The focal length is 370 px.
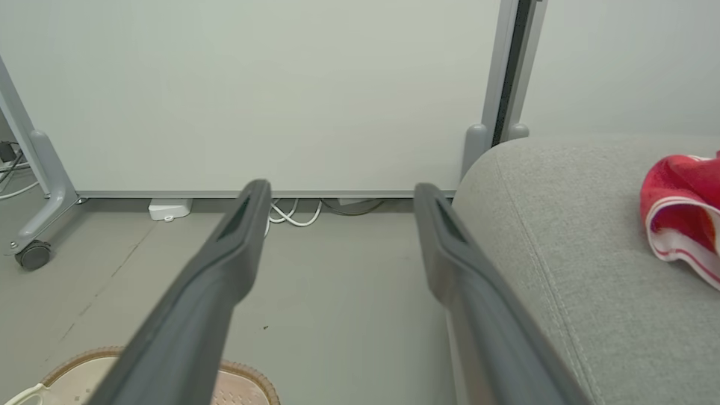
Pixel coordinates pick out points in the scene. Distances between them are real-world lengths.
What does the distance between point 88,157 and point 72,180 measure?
9.4 centimetres

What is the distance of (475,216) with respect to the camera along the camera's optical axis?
1.346ft

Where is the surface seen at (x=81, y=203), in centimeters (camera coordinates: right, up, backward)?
(-73.7, -0.5, -92.9)

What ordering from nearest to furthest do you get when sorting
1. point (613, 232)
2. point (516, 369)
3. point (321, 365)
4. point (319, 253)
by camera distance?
point (516, 369) → point (613, 232) → point (321, 365) → point (319, 253)

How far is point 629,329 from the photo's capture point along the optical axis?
0.760 ft

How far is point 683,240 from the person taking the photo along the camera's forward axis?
25.0 cm

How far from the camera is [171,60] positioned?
0.65 m

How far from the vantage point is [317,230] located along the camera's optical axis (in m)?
0.83

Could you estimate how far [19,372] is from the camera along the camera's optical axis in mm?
567

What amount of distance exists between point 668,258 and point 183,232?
0.85 m

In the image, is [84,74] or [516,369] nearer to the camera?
[516,369]

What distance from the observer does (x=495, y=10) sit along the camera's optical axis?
58.9 cm

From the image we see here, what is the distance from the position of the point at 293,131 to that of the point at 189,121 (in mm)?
216

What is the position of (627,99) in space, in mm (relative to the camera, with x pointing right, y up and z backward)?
(502, 192, -674)

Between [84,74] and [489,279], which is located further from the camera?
[84,74]

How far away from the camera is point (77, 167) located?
80.2 centimetres

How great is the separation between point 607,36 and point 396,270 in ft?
1.84

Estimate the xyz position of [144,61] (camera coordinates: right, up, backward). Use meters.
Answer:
(-0.407, 0.265, -0.650)

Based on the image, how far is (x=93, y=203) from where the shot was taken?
929 mm

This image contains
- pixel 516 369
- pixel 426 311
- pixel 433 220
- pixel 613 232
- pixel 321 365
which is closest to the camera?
pixel 516 369

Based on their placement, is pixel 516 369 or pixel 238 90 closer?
pixel 516 369

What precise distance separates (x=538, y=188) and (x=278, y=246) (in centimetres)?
56.7

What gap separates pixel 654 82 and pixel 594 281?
0.60 m
